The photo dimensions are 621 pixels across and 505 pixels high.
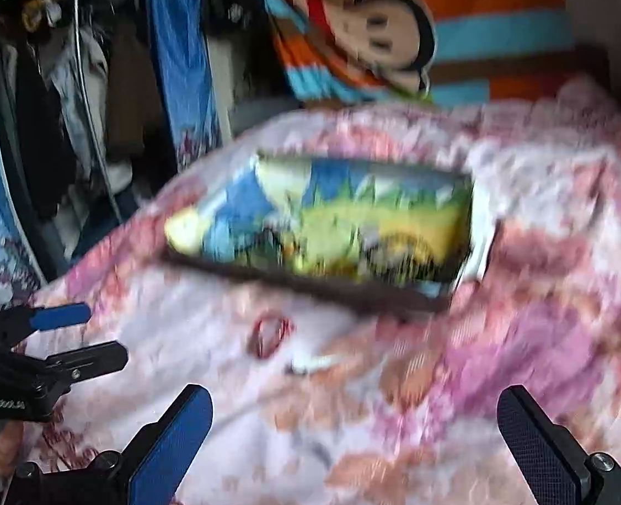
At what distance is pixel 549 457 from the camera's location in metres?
0.057

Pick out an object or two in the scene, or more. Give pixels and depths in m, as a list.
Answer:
- tray [340, 227]: 0.421 m

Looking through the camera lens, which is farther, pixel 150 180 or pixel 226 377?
pixel 150 180

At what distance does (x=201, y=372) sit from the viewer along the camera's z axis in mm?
269

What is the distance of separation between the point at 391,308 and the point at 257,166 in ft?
1.206

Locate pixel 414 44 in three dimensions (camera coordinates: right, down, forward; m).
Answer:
(0.462, -1.026, 1.369)

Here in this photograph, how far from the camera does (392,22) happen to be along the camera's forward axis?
4.405 ft

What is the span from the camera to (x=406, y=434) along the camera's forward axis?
0.186 m

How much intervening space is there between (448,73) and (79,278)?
1650mm

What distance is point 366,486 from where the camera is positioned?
16.4 cm

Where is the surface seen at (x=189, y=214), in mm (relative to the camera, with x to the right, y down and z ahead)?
(-169, -55, 453)

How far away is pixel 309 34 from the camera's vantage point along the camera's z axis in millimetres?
1338

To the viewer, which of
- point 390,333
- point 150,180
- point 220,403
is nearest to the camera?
point 220,403

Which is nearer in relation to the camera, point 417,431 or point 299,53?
point 417,431

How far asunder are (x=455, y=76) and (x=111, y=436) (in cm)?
175.7

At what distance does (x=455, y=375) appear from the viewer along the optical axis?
0.211 metres

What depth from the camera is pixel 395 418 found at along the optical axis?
0.624ft

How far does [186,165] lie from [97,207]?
45.7cm
